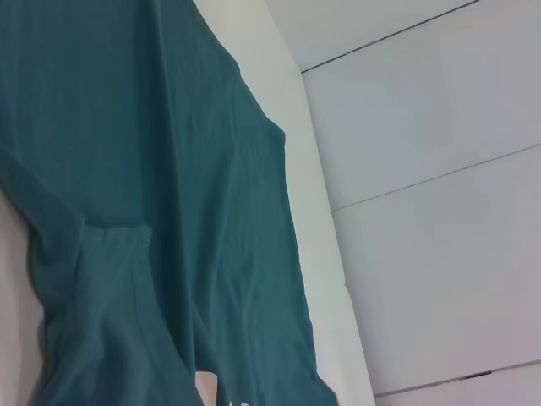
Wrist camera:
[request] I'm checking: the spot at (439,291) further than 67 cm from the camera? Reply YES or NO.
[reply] YES
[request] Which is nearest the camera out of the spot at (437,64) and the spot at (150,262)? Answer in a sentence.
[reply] I'd say the spot at (150,262).
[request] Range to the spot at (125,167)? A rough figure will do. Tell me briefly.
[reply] Somewhere near 36 cm.
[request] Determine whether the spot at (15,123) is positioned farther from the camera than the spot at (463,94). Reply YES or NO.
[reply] NO
